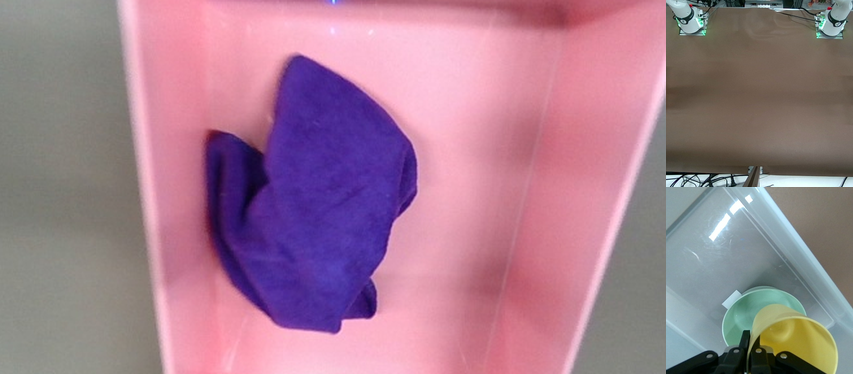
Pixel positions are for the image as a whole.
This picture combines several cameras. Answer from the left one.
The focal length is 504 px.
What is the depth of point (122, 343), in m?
0.427
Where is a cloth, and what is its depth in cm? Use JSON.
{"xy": [316, 212], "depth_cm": 29.9}
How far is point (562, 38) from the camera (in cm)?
30.4
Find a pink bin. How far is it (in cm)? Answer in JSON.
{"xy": [615, 187], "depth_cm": 25.4}
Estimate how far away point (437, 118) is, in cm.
33.0
